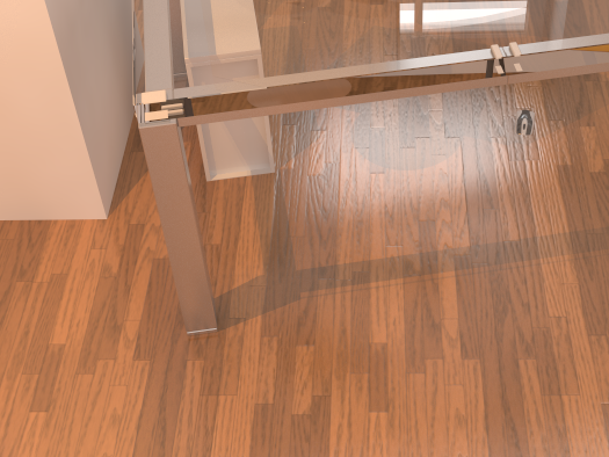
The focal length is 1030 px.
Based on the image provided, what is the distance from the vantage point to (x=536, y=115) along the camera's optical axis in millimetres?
3069

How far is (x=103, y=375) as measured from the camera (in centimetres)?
252

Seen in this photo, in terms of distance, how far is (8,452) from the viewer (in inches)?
93.8

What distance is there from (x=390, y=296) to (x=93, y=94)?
0.95 m

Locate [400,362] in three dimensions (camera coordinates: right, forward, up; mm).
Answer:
(232, 2485, -321)

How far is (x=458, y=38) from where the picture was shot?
6.96 ft

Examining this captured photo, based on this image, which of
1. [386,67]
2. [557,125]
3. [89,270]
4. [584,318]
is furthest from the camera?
[557,125]

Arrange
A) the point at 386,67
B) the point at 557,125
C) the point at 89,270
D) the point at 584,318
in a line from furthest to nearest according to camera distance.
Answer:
1. the point at 557,125
2. the point at 89,270
3. the point at 584,318
4. the point at 386,67

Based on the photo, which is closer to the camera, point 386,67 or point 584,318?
point 386,67

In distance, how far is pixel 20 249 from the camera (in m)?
2.82

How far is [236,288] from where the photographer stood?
2679 millimetres

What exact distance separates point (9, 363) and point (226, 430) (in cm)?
59

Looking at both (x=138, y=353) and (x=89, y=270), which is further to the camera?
(x=89, y=270)

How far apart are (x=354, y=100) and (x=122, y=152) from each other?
1.13m

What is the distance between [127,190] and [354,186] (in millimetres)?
652

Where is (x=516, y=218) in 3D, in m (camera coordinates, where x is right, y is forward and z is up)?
(0.58, 2.78, 0.03)

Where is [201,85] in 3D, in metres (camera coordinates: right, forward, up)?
(-0.21, 2.07, 0.29)

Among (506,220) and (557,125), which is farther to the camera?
(557,125)

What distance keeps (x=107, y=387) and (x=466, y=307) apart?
2.96 ft

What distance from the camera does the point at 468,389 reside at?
2.42 metres

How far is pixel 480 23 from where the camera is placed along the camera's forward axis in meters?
2.15

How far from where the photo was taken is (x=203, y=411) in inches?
95.5

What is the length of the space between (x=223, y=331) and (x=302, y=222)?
16.3 inches
